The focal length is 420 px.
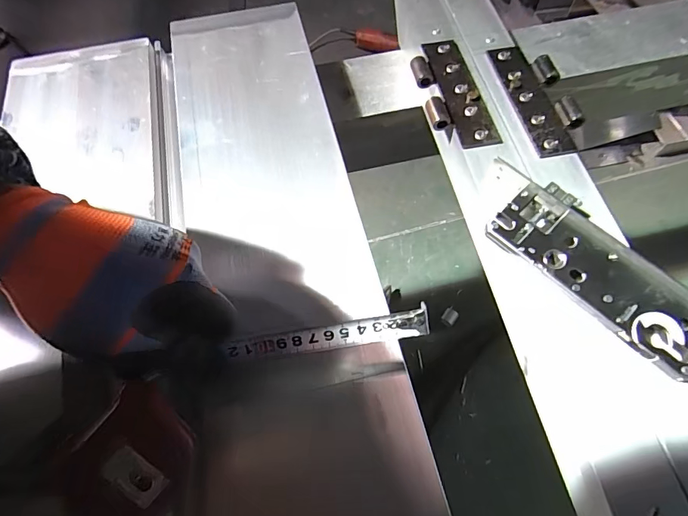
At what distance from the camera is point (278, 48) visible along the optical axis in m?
0.466

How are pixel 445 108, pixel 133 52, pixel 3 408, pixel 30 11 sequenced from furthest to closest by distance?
pixel 30 11 > pixel 133 52 > pixel 445 108 > pixel 3 408

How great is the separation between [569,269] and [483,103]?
0.627ft

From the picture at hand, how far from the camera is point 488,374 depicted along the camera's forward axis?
34.12 inches

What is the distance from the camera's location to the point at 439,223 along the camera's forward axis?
104.6 centimetres

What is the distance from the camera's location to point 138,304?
217 millimetres

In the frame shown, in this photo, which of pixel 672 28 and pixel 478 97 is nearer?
pixel 478 97

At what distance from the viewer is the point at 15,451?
27.8 centimetres

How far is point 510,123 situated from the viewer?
0.414 meters

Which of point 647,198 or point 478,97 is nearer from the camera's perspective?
point 478,97

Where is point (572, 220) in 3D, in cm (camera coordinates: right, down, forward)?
(18.2, -3.0, 33.4)

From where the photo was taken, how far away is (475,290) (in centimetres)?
94.7

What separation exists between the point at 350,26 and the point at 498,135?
121.9cm

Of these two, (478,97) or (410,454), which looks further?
(478,97)

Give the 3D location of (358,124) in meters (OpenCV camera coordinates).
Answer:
(0.017, -0.160, 0.499)

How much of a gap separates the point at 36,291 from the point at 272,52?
0.358 meters

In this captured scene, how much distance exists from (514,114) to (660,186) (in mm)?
944

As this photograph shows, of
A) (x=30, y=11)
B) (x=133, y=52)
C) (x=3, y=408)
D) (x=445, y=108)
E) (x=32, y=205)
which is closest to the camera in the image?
(x=32, y=205)

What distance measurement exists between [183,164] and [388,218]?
705mm

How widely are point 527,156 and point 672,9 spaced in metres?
0.402

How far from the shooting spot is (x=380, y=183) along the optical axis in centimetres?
108.2

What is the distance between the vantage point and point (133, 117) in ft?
1.380

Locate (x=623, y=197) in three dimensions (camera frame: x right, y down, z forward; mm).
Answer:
(728, -157, 1084)
